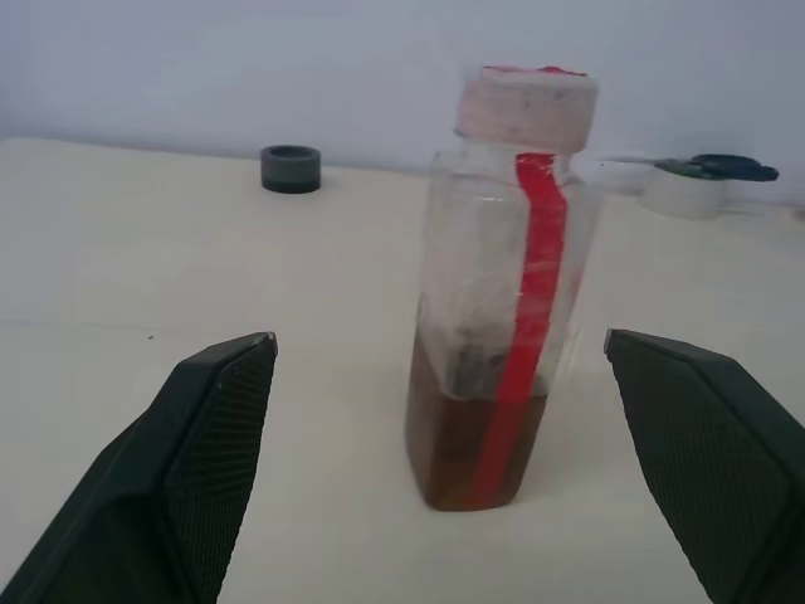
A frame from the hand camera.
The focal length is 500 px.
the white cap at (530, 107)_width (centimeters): 1.9
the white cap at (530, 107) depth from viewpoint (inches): 5.1
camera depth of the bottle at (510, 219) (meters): 0.137
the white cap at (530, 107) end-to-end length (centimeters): 3.6
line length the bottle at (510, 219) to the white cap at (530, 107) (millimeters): 30
